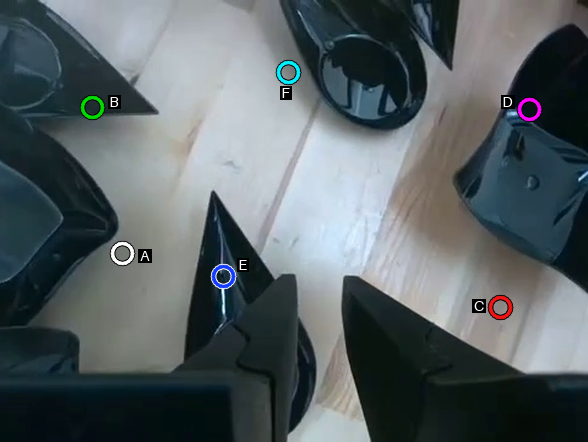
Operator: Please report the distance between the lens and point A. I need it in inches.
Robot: 6.2 inches.
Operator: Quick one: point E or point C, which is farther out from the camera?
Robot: Point C.
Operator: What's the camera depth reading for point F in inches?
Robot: 6.8 inches.
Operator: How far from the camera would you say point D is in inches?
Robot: 6.9 inches.
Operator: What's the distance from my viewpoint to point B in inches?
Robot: 5.8 inches.
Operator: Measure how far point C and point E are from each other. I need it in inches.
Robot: 4.8 inches.
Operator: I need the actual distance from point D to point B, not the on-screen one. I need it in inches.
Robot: 7.1 inches.
